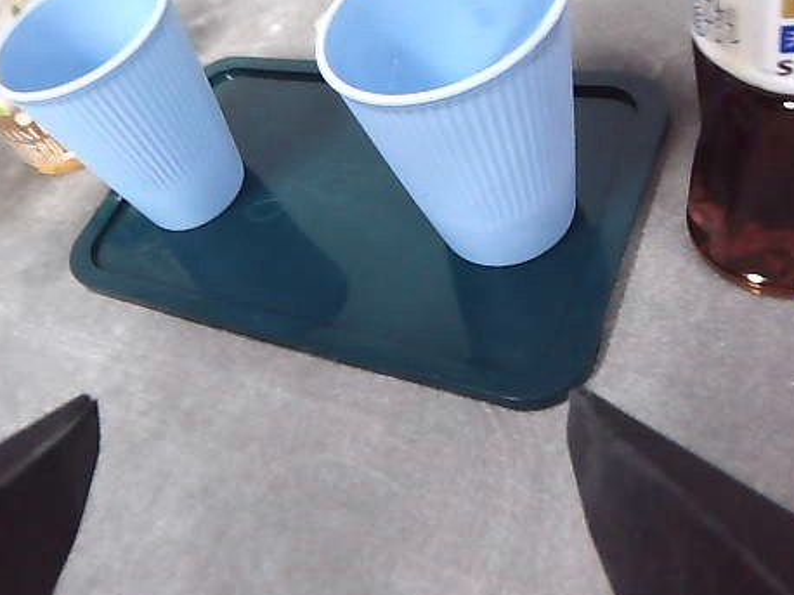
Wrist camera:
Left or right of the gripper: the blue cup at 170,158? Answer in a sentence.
It's left for the blue cup at 170,158.

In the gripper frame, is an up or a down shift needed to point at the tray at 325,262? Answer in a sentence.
It's down.

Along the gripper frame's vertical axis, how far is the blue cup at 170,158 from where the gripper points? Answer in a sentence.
Go 1.0 in down.

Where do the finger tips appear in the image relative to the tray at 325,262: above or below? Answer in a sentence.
The finger tips appear below the tray at 325,262 in the image.

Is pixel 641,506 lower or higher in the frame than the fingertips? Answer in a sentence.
Pixel 641,506 is lower in the frame.

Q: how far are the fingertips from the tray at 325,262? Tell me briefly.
Something like 9.0 in.

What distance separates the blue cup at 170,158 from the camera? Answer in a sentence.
The blue cup at 170,158 sits about 13.9 in away.

